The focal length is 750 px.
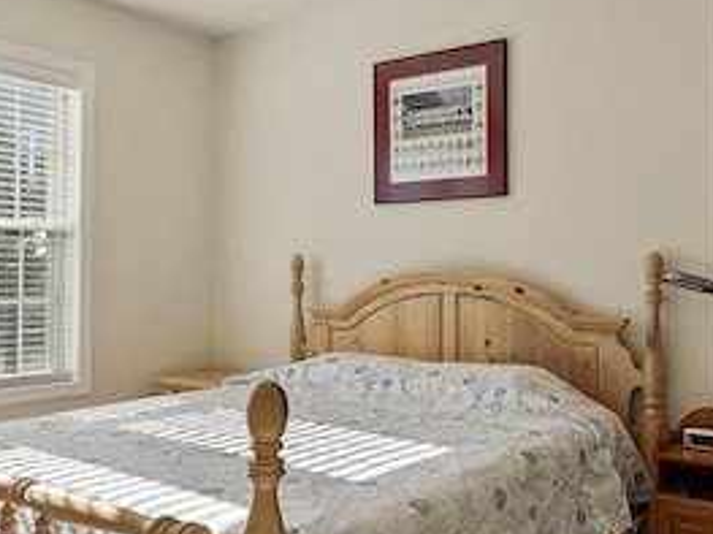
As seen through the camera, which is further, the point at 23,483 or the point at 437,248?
the point at 437,248

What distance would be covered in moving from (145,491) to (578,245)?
2031 millimetres

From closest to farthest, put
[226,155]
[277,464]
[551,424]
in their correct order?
[277,464]
[551,424]
[226,155]

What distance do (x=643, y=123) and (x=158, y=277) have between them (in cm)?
281

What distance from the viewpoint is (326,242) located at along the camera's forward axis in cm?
414

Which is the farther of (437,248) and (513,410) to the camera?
(437,248)

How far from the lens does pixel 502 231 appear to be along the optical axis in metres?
3.42

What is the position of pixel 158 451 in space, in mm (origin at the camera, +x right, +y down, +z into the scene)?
(-571, 555, 2364)

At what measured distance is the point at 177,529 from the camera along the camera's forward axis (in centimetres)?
142

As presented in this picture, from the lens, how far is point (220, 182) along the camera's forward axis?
472cm

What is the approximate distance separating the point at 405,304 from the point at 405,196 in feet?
1.78

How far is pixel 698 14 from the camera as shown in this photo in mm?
2853

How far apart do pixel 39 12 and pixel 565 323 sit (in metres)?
2.97

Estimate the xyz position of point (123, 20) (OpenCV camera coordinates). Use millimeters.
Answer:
(-1217, -1332, 4321)

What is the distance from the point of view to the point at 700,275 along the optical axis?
2.83 metres

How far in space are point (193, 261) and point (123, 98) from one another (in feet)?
3.25

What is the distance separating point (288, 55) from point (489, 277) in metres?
1.85

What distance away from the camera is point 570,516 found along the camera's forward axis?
2324mm

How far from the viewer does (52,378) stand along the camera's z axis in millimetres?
4074

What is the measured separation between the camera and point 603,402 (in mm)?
2961

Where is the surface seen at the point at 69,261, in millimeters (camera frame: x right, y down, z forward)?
(-1440, -24, 4152)

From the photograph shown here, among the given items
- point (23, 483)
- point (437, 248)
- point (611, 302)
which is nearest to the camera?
point (23, 483)

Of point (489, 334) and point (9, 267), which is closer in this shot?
point (489, 334)
